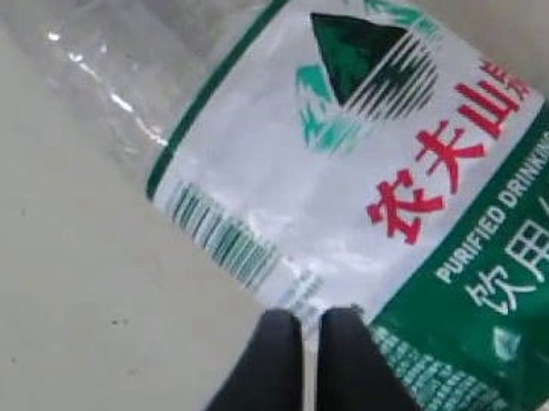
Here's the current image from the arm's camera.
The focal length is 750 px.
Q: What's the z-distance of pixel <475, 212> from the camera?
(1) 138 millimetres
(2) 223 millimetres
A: (1)
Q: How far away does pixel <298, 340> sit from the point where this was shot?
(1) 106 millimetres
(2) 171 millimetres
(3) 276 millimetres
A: (1)
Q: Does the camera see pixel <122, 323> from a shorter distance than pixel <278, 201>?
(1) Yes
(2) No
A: (2)
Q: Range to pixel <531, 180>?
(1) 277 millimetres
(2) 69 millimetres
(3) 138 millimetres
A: (3)
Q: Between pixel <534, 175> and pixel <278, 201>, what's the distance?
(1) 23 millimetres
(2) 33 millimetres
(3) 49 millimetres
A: (3)
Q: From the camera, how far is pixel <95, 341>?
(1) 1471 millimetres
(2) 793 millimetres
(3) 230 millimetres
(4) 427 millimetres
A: (3)
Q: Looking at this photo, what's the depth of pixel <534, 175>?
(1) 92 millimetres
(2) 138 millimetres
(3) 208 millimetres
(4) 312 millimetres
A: (2)
